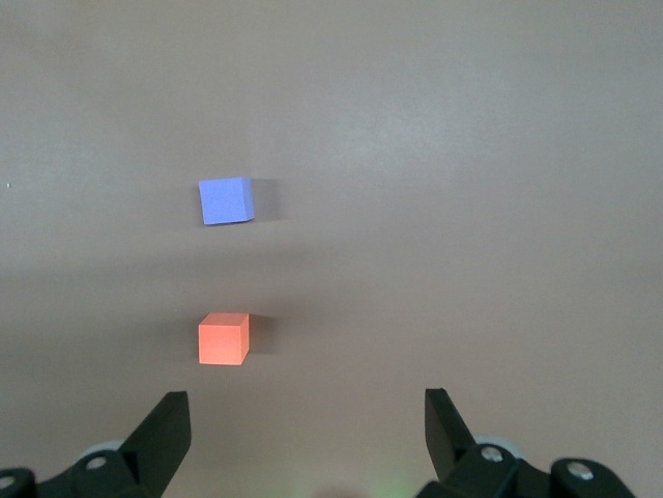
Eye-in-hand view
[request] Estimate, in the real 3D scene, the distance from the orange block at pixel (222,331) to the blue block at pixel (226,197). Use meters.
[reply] 0.193
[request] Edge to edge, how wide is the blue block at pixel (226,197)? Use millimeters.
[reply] 71
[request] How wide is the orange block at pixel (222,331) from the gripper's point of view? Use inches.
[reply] 2.8
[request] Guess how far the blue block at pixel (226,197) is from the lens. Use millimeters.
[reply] 547
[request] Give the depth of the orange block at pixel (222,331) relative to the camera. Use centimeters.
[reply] 58.0
